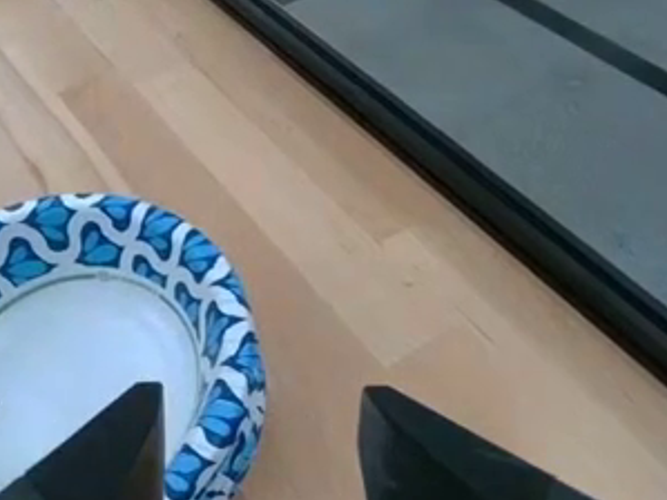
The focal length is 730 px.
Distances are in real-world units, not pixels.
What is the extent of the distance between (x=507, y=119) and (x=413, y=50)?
1.174ft

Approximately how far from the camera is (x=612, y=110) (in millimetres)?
1929

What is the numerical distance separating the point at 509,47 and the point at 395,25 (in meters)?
0.31

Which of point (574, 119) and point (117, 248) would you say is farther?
point (574, 119)

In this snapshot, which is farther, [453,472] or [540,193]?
[540,193]

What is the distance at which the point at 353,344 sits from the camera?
375mm

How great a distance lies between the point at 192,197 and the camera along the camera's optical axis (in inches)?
17.32

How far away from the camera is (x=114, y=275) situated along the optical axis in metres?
0.34

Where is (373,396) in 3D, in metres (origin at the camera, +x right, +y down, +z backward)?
(0.005, 0.020, -0.102)

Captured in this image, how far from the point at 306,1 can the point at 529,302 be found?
78.99 inches

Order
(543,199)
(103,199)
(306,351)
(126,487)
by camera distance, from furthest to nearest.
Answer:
(543,199) → (306,351) → (103,199) → (126,487)

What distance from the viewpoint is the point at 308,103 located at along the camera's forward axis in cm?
49.9

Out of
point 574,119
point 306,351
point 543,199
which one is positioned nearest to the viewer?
point 306,351

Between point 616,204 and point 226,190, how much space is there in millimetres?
1441

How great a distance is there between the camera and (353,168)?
18.11 inches

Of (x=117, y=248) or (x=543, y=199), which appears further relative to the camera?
(x=543, y=199)

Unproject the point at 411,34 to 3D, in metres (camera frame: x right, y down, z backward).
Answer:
(0.201, -0.597, -2.128)

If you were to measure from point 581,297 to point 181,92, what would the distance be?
0.29m

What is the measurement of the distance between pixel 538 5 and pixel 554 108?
1.490ft

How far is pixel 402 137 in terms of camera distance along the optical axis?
46.2 cm

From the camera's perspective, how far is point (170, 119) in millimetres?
488

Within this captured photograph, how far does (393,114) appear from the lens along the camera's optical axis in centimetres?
47.3

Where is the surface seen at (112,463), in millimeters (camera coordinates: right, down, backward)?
(-24, 23, -74)
